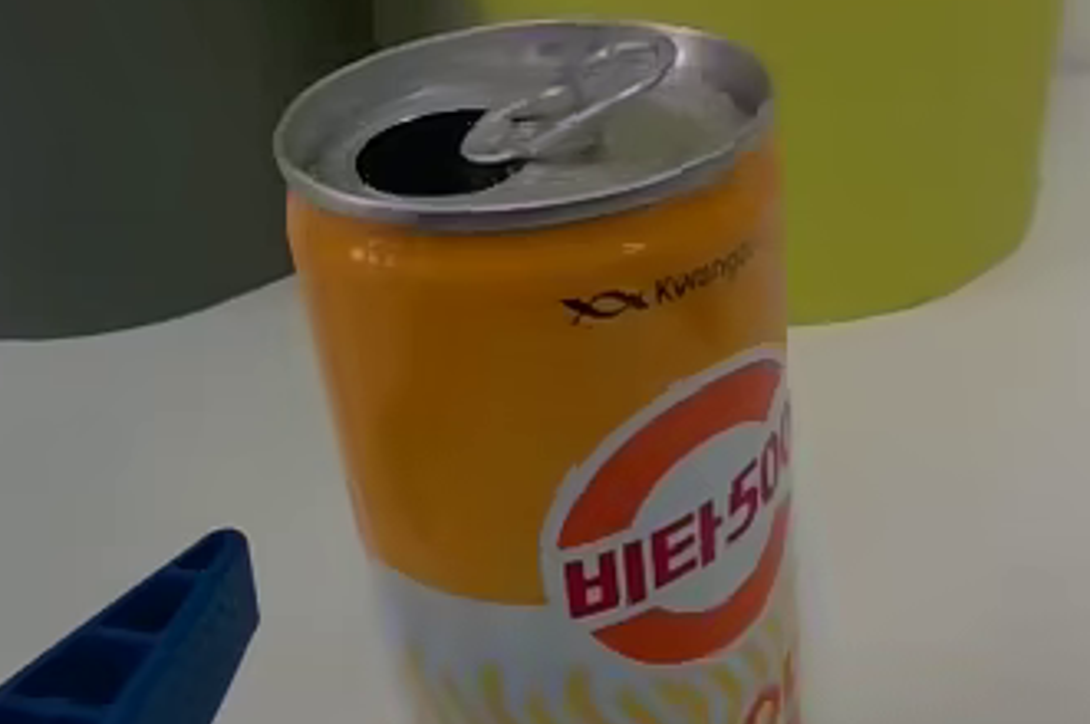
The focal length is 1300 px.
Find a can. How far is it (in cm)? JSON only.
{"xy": [551, 334], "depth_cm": 11.7}
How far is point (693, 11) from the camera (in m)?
0.301
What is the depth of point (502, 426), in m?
0.120
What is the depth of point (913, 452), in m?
0.291
